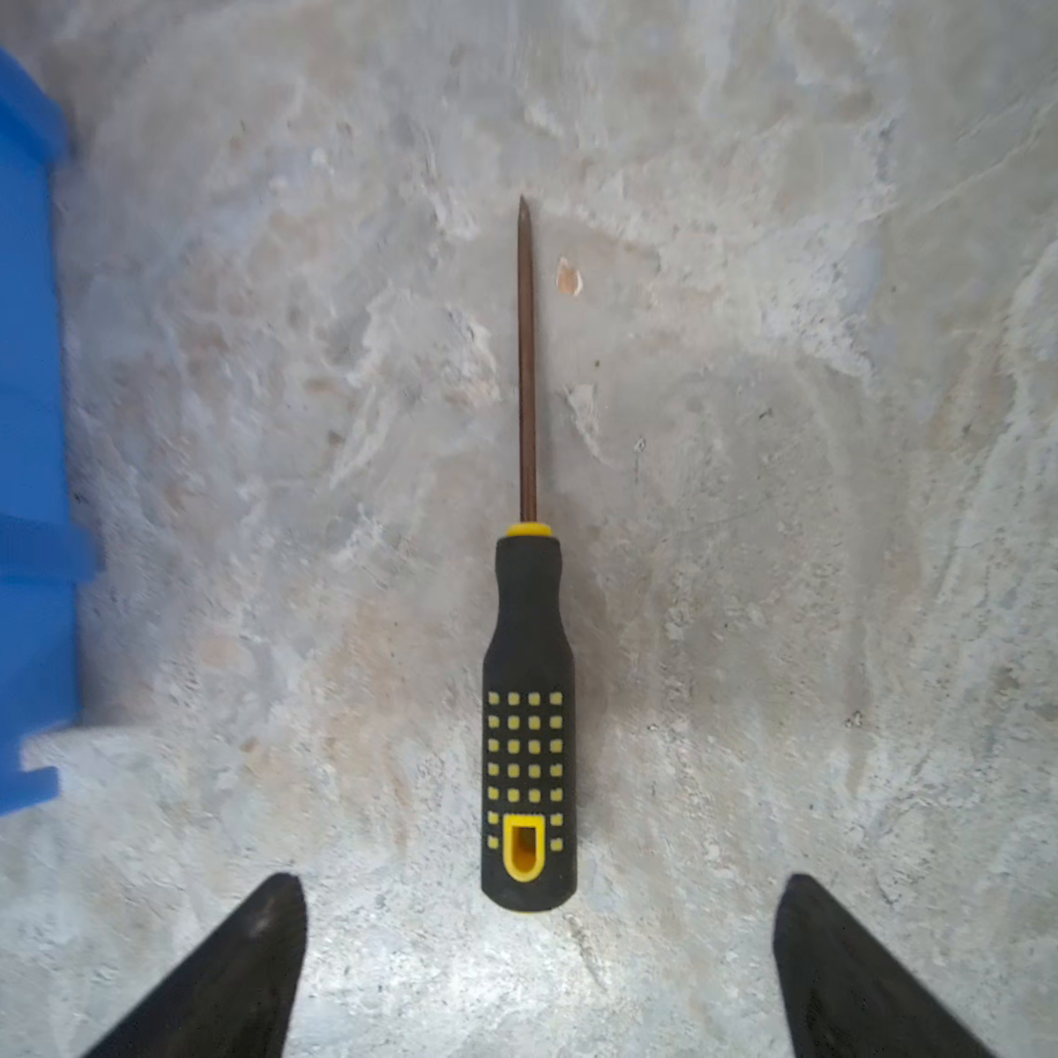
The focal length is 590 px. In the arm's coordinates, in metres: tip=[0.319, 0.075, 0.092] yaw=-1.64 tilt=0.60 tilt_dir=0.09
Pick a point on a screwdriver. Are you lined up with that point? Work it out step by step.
Screwdriver: at (529, 716)
Where the gripper would land if lowered straight down: (566, 795)
Error right in the picture: about -0.010 m
Error up in the picture: about 0.017 m
Picture right, in the arm's axes = (cos(yaw), sin(yaw)) = (cos(-1.64), sin(-1.64)) = (-0.069, -0.998)
Picture up, in the arm's axes = (-sin(yaw), cos(yaw)) = (0.998, -0.069)
Move = error right * picture right + error up * picture up = -0.010 * (-0.069, -0.998) + 0.017 * (0.998, -0.069) = (0.018, 0.009) m
Goal = tip + move = (0.319, 0.075) + (0.018, 0.009) = (0.337, 0.084) m
Length of the move = sqrt(0.018^2 + 0.009^2) = 0.02012 m
Lined up (within 0.02 m)? 0.02012 >= 0.02, so no
